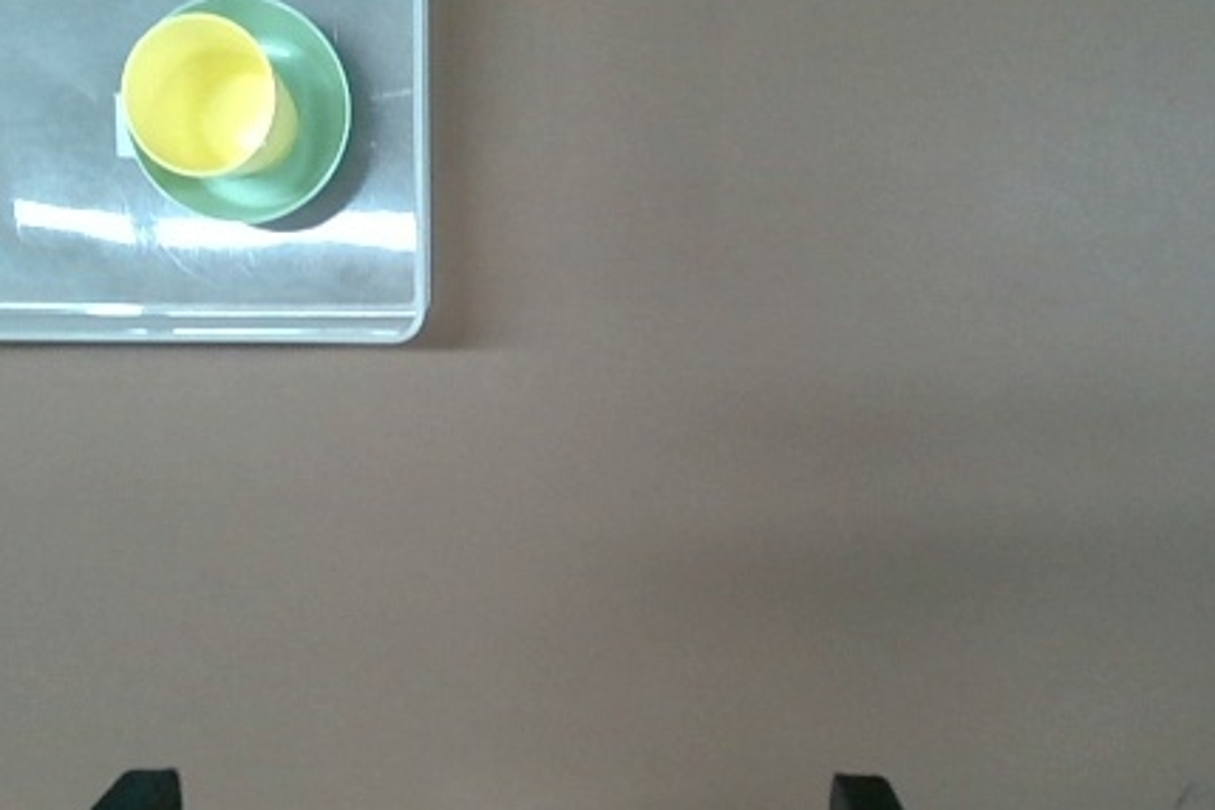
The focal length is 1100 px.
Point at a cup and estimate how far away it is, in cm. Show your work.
Pixel: (210, 109)
Endpoints: (138, 138), (270, 61)
Size in the image = sqrt((270 - 138)**2 + (138 - 61)**2) = 153 px
Real size ~ 8.0 cm
Distance from the camera = focal length * real size / size in the image = 1100 * 8.0 / 153 = 57.5 cm
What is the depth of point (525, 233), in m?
0.626
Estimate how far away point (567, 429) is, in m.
0.638
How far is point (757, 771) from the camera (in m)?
0.663
